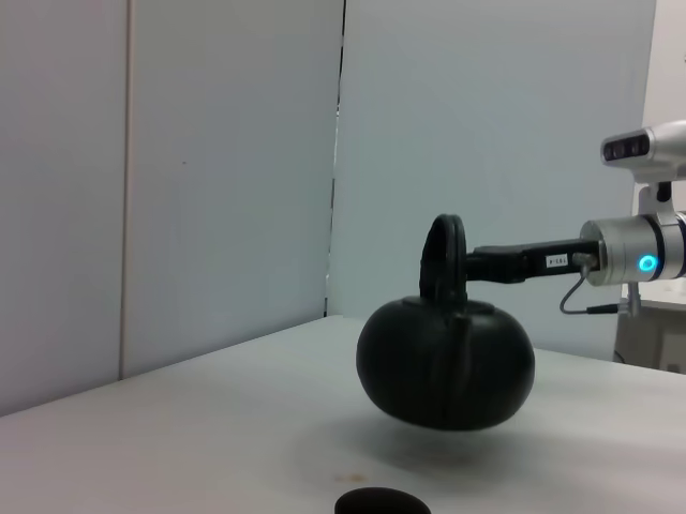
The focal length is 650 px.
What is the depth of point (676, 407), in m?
0.639
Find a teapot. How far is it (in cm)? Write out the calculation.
Location: (444, 362)
Edge pixels: (361, 381), (492, 306)
Apparent span = √((492 − 361)² + (381 − 306)²) = 151 px
Physical span ≈ 10.8 cm
Depth = focal length × physical span / apparent span = 650 × 10.8 / 151 = 46.5 cm
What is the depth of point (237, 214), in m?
0.759
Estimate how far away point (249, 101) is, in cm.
75.5
